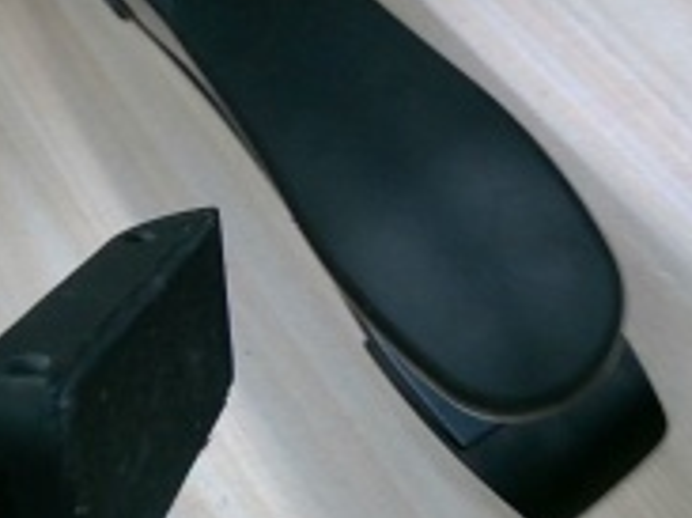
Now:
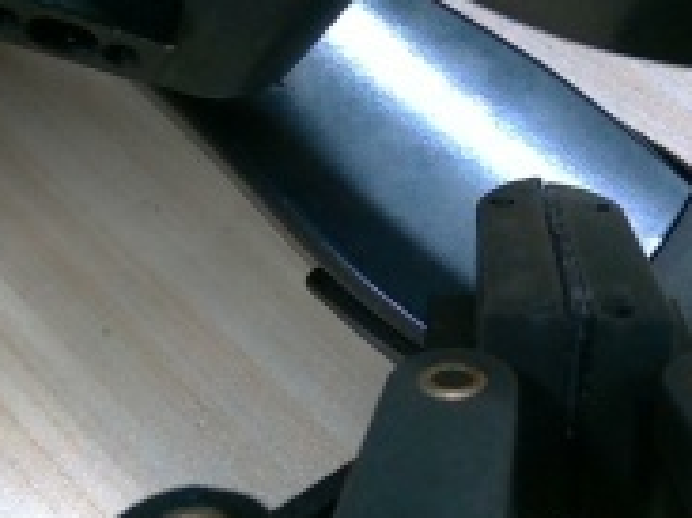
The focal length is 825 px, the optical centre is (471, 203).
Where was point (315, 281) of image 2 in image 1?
[369, 346]
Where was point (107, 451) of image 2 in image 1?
[240, 422]
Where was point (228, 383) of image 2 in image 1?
[311, 394]
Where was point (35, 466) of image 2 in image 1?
hidden
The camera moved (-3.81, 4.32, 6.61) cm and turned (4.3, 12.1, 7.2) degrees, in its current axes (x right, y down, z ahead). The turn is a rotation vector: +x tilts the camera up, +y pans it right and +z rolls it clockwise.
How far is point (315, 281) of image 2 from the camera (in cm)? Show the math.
Same point in image 1: (369, 346)
Lens distortion: small
Without the rotation = (369, 346) rotated by (-4.3, -12.1, -7.2) degrees = (206, 443)
Parallax in y = 443 - 281 = 162 px
Pixels from centre = 443 - 203 = 240 px
Depth = (focal length × move down - pixels from centre × move ahead) / parallax = (825 × 4.32 - 240 × 6.61) / 162 = (3564 - 1586.4) / 162 = 1977.6 / 162 = 12.2 cm
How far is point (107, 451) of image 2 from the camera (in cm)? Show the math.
Same point in image 1: (240, 422)
Lens distortion: small
Without the rotation = (240, 422) rotated by (-4.3, -12.1, -7.2) degrees = (67, 554)
Parallax in y = 554 - 451 = 103 px
Pixels from centre = 554 - 203 = 351 px
Depth = (focal length × move down - pixels from centre × move ahead) / parallax = (825 × 4.32 - 351 × 6.61) / 103 = (3564 - 2320.11) / 103 = 1243.89 / 103 = 12.1 cm
